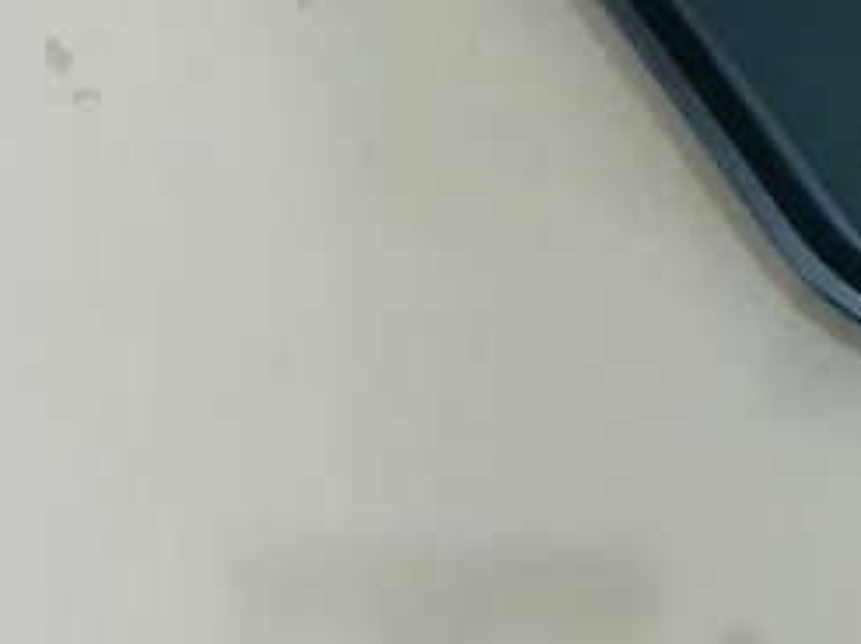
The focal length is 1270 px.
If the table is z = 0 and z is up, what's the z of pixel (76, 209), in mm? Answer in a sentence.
Pixel (76, 209) is 0 mm above the table.

